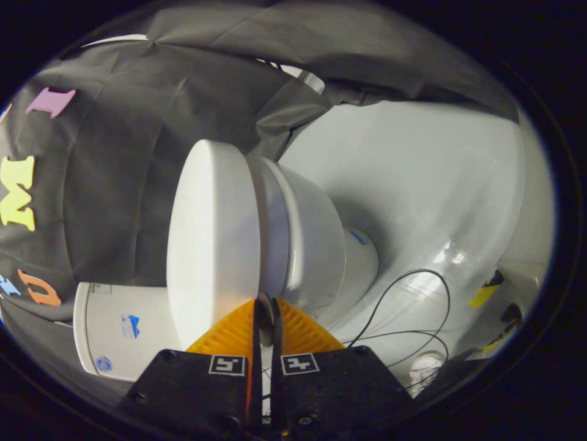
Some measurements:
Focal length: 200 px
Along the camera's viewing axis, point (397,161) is 19.3 inches out.
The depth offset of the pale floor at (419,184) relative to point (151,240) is -16.7 inches.
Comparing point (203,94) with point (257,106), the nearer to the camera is point (203,94).
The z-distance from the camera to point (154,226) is 32.8 inches.
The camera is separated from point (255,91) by 28.4 inches.
